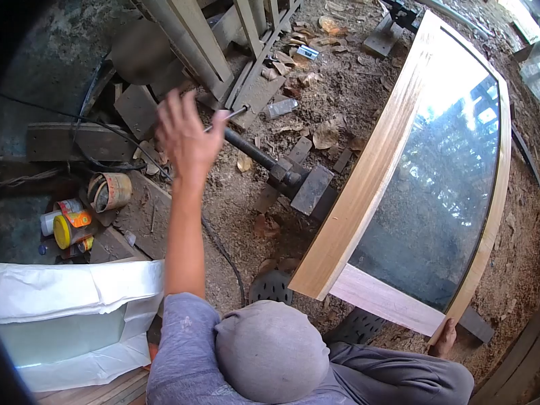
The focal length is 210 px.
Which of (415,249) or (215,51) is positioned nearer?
(215,51)

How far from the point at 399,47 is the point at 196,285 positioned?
0.967 m

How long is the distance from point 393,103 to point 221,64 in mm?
388

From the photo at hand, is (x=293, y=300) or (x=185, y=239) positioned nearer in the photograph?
(x=185, y=239)

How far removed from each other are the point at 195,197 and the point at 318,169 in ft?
0.752

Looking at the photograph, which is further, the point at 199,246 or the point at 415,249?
the point at 415,249

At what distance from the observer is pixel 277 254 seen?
572 mm

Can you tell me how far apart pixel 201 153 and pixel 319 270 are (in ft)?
0.982

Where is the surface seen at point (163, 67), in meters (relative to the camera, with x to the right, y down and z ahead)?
(-0.308, -0.375, 0.432)

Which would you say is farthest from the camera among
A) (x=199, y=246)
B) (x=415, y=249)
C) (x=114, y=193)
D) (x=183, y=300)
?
(x=415, y=249)

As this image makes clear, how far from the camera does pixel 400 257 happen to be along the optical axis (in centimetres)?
36.1

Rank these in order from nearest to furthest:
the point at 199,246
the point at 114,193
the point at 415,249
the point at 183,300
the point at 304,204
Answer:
the point at 183,300, the point at 199,246, the point at 304,204, the point at 114,193, the point at 415,249

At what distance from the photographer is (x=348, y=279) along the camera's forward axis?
1.186 ft

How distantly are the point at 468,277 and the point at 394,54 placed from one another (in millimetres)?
759

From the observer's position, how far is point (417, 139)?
1.627 feet

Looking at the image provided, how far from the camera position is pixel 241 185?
0.571m

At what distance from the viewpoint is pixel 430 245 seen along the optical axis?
48.1cm

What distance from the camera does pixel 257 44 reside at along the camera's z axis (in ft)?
1.424

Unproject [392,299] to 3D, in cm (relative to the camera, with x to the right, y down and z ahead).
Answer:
(25.6, 20.6, 34.9)

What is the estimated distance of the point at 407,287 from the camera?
1.168ft

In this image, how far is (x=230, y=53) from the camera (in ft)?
1.655

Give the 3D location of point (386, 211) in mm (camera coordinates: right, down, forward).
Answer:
(318, 23, 508)

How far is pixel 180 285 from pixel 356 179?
0.380 metres
